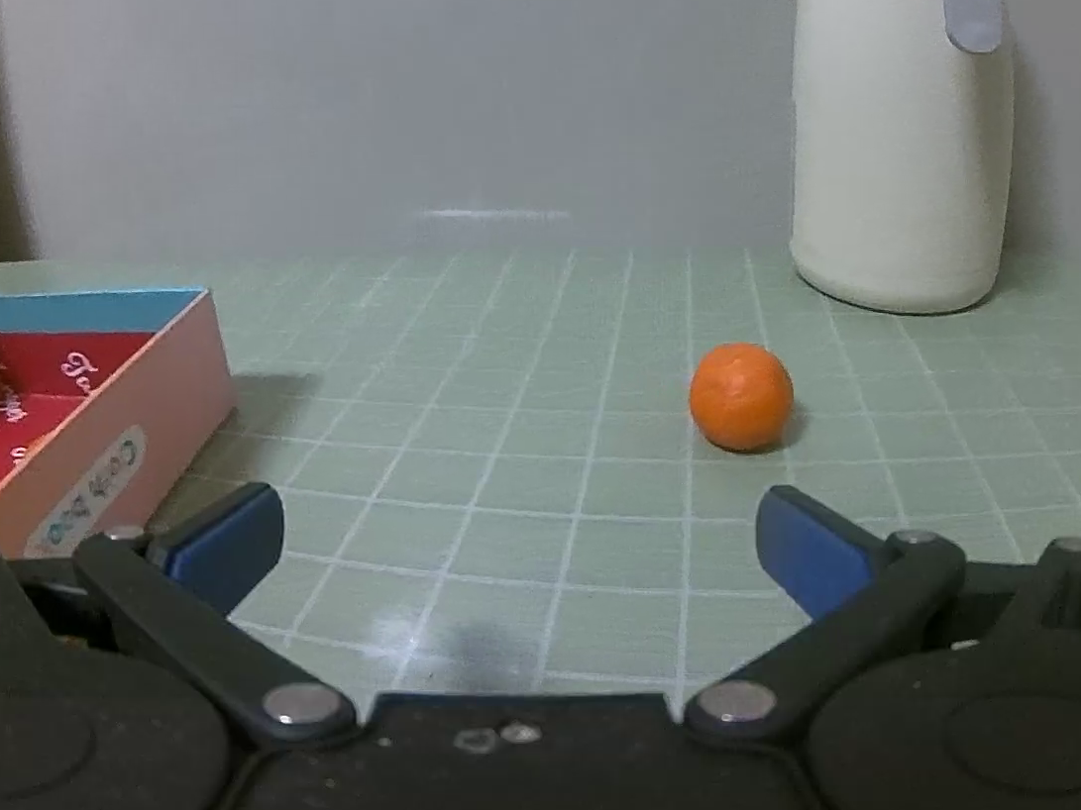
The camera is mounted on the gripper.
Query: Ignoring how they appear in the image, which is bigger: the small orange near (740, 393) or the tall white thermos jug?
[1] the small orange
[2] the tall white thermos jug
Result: [2]
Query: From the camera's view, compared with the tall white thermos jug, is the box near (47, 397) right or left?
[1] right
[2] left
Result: [2]
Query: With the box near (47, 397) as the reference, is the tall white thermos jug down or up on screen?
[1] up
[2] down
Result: [1]
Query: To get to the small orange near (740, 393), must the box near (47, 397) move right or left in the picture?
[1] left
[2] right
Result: [2]
